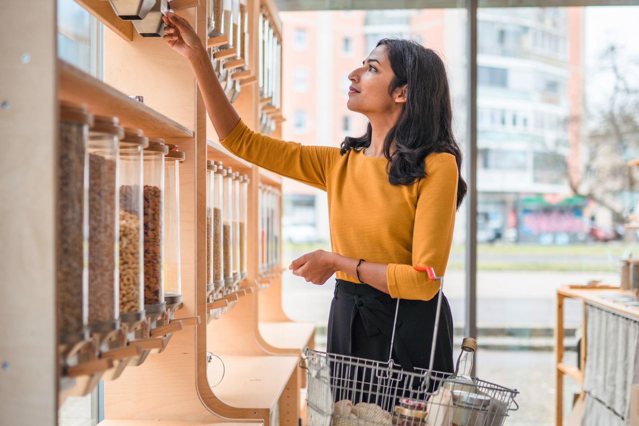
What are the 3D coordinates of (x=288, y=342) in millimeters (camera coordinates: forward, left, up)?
(2801, 137, -571)

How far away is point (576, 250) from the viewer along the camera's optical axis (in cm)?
386

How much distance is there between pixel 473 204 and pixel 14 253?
128 inches

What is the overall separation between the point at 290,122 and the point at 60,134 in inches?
118

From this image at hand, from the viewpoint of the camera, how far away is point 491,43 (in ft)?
12.5

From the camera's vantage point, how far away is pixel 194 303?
1.49 m

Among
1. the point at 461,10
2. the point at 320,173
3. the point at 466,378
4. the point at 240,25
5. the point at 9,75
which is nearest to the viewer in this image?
the point at 9,75

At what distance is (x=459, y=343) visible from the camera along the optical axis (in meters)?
3.81

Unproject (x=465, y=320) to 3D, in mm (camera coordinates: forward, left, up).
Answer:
(3812, -865, -640)

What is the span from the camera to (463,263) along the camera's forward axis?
12.5 feet

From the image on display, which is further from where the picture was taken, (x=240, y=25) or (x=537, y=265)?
(x=537, y=265)

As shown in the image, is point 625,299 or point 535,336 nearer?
point 625,299

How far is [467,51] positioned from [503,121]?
47 cm

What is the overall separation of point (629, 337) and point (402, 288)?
1915 mm

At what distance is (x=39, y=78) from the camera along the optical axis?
79 cm

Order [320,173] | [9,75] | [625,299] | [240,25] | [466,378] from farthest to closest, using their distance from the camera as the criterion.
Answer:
[625,299] > [240,25] > [320,173] > [466,378] > [9,75]

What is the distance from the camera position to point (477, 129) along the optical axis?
150 inches

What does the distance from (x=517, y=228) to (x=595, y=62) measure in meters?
1.08

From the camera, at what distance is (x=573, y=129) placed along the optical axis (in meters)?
3.84

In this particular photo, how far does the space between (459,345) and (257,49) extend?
7.15ft

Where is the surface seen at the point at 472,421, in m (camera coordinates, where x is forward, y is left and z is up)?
(1.20, -0.29, -0.39)

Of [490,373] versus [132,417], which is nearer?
[132,417]

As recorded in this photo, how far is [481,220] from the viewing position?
382 cm
